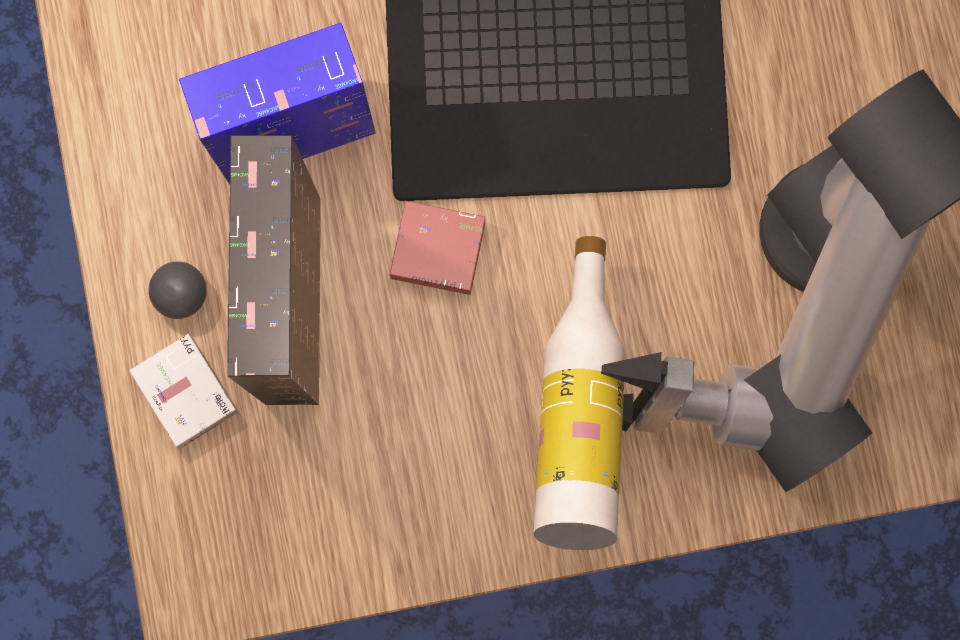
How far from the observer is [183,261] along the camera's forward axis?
192.6cm

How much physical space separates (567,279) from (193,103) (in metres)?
0.421

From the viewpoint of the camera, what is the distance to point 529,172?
192.4 centimetres

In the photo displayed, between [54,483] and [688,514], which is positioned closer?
[688,514]

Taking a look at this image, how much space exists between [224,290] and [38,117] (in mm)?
896

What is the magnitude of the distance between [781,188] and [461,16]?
380 millimetres

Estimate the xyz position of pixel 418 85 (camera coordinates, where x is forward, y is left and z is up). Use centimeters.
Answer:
(193.6, 6.2, 23.6)

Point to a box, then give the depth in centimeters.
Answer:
(183, 391), 188.2 centimeters

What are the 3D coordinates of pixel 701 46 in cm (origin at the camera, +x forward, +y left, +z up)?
(194.0, -22.3, 27.5)

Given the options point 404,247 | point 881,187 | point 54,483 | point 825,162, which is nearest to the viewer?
point 881,187

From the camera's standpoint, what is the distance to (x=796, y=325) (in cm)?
177.3

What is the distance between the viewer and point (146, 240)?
75.96 inches

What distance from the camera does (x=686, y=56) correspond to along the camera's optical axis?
1938 mm

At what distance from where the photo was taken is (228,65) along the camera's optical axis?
1743 millimetres

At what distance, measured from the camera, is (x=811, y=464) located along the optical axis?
179.1cm

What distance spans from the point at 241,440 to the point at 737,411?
19.23 inches

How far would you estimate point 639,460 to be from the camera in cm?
189.9

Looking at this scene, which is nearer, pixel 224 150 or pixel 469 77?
pixel 224 150
